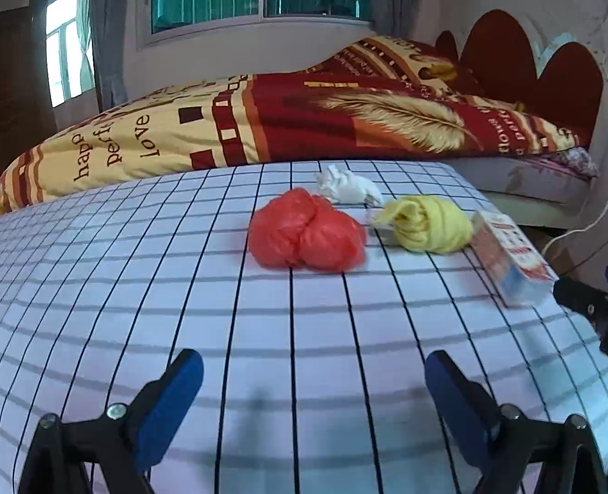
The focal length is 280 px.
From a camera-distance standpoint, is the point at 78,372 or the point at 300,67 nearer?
the point at 78,372

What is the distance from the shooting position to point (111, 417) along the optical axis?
0.192 feet

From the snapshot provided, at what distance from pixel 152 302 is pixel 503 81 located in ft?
4.92

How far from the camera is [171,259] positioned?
0.881 feet

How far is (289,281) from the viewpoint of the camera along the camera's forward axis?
239mm

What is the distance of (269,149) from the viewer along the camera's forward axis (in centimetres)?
47.1

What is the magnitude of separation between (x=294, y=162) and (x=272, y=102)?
0.14 m

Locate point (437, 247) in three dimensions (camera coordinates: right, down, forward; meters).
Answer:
(0.131, -0.002, 0.254)

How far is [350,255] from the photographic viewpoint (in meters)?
0.23

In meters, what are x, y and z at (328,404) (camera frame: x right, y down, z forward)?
(0.015, 0.096, 0.151)

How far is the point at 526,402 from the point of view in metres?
0.13

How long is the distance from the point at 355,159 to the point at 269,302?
35.4 cm

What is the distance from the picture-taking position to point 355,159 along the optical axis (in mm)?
485

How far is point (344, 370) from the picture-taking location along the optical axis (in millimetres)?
171

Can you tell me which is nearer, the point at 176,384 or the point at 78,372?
the point at 176,384

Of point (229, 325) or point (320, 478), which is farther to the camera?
point (229, 325)

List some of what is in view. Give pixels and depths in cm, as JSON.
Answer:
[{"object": "yellow cloth wad", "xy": [429, 224], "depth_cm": 23.9}, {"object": "crumpled red plastic bag", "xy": [305, 235], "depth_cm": 22.8}, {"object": "white crumpled tissue", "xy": [346, 186], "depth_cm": 32.3}, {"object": "checked tabletop", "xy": [181, 309], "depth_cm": 21.5}]

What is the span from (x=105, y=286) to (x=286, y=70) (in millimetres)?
1846
